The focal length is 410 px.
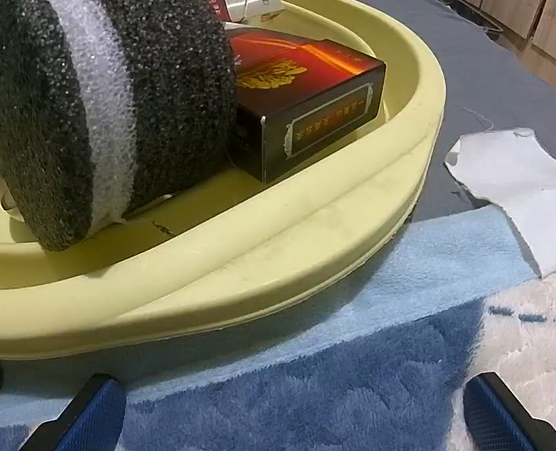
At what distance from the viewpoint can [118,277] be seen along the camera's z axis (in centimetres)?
10.0

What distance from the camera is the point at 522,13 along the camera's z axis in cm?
148.8

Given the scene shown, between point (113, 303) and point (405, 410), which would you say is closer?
point (113, 303)

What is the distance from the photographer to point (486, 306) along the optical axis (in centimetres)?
15.1

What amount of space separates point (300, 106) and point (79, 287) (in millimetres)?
91

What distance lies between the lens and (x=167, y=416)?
12.5cm

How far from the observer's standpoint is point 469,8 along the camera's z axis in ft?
5.562

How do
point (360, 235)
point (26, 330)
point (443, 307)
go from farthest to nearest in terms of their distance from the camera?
point (443, 307) > point (360, 235) > point (26, 330)

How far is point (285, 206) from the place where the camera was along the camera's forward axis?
0.380ft

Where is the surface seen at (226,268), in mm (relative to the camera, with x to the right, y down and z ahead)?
(-13, 11, 108)

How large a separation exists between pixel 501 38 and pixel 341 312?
2.071 meters

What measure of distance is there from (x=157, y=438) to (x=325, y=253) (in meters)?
0.082

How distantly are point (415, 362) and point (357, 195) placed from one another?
6.5 cm

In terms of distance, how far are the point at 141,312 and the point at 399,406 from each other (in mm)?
91

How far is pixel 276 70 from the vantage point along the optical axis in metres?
0.151

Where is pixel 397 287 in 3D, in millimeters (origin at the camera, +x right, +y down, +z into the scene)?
(47, 24, 156)

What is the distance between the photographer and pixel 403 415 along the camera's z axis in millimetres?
126

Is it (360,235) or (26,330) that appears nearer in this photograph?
(26,330)

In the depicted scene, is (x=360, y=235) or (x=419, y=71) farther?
(x=419, y=71)

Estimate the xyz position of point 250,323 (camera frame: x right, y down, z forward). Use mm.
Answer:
(-10, 35, 146)

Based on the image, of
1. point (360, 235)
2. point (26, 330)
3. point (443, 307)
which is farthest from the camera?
point (443, 307)

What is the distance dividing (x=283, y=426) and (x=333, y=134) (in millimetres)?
110

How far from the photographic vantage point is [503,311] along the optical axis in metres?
0.149
